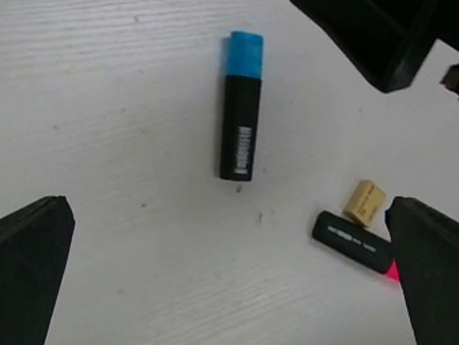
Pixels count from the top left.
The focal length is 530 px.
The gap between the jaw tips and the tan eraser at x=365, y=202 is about 291 mm.
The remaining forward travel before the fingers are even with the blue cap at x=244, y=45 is 209 mm.
